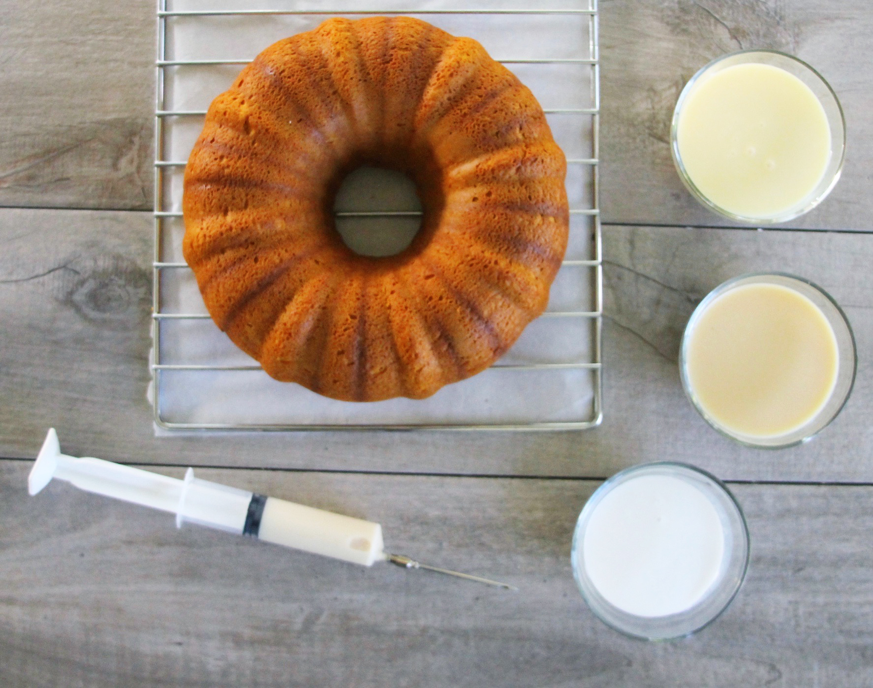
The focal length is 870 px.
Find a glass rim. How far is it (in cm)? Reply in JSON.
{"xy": [648, 468], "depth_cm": 49.7}
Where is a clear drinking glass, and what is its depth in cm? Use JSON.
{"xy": [842, 358], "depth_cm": 50.4}
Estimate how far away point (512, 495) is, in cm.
52.4
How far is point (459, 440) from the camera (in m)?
0.526
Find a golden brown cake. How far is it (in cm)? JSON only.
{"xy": [303, 173], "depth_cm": 47.1}
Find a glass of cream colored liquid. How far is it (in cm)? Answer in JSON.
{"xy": [758, 136], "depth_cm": 50.8}
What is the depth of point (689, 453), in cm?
52.7
